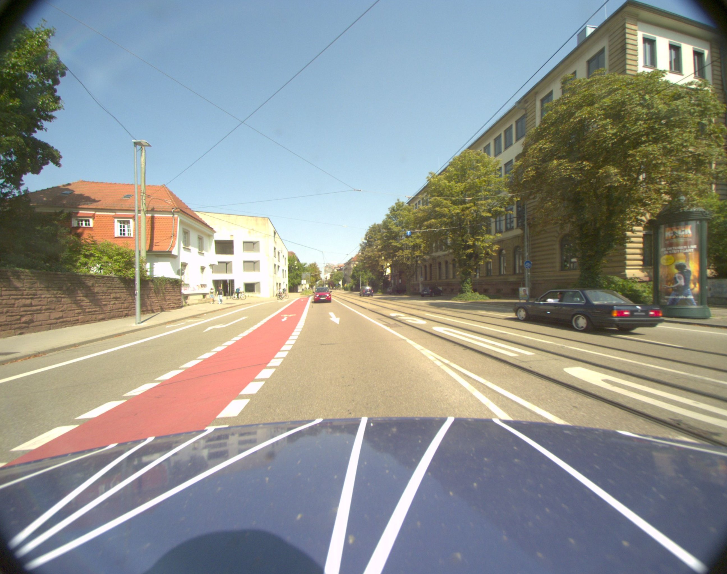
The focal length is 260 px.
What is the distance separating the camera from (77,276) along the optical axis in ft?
37.3

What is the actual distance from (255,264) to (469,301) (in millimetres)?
35012

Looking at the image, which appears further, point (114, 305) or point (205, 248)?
point (205, 248)

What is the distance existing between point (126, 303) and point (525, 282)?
30.9 m

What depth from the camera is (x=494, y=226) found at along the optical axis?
29.6 meters

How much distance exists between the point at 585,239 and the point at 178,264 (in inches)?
1140

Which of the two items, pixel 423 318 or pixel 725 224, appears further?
pixel 725 224

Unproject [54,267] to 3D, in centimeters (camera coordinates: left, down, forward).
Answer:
(1365, -96, 1124)

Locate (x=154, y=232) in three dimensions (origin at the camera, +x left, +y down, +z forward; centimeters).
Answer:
(1676, -458, 2036)

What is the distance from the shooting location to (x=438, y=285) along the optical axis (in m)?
43.0

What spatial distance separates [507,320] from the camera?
1144 centimetres

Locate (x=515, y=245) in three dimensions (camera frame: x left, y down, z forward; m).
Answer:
(-15.67, -4.64, 26.51)

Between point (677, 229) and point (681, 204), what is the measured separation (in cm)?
105

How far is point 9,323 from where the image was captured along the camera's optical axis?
890 cm

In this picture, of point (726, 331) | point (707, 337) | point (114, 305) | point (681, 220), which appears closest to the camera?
point (707, 337)

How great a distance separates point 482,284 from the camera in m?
31.8

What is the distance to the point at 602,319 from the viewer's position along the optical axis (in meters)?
7.19

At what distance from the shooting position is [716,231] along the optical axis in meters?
15.0

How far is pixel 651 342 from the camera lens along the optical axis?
6950 mm

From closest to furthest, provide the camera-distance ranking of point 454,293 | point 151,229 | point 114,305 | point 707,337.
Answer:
point 707,337, point 114,305, point 151,229, point 454,293

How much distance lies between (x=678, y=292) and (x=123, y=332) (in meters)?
23.1

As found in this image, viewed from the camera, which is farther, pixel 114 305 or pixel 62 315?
pixel 114 305

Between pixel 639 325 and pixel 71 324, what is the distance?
20327 millimetres
